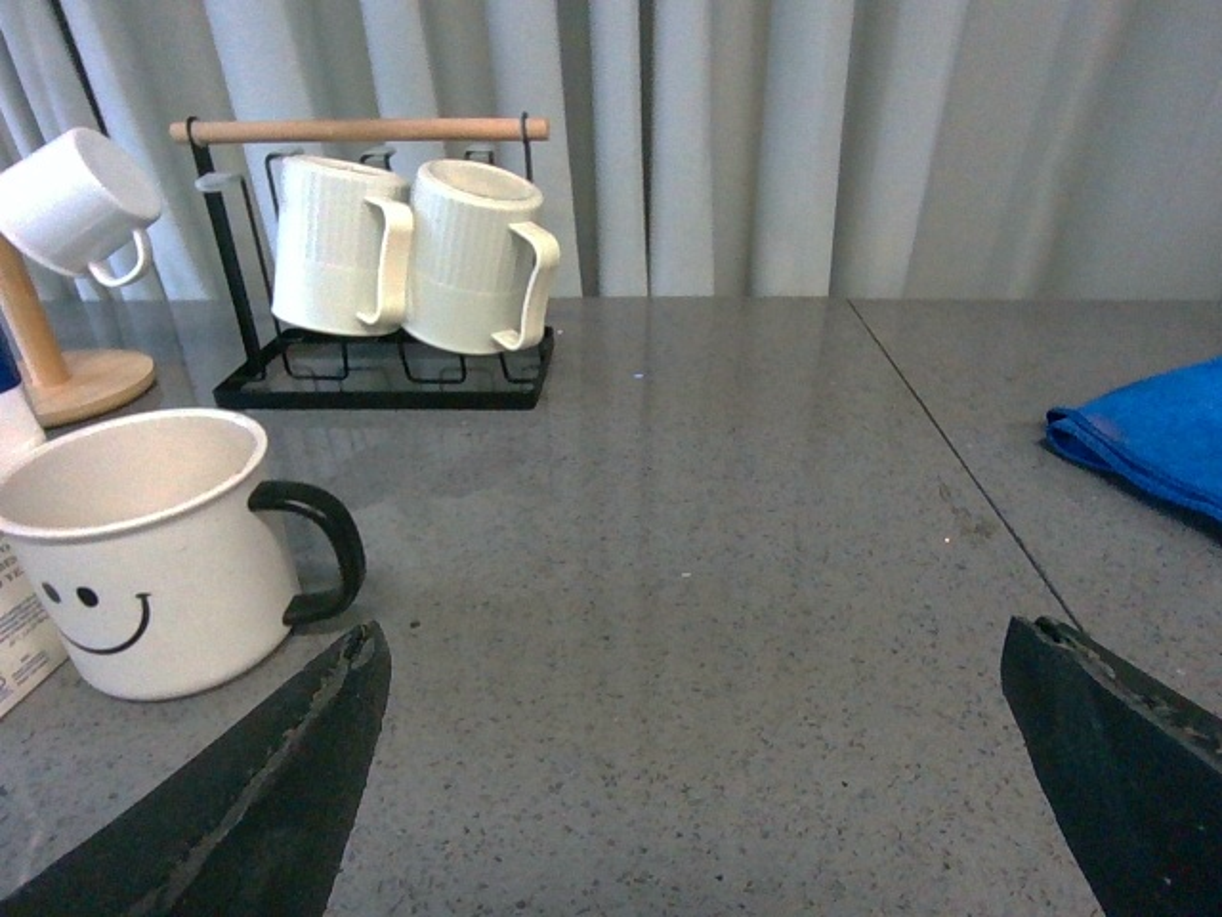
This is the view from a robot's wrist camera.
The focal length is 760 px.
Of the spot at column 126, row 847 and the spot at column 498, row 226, the spot at column 498, row 226 is lower.
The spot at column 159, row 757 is 0.0 inches above the work surface.
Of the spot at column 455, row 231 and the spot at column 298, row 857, the spot at column 298, row 857 is higher.
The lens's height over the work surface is 9.0 inches.
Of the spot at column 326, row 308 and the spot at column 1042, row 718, the spot at column 326, row 308 is lower.
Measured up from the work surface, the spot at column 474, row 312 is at 3.0 inches.
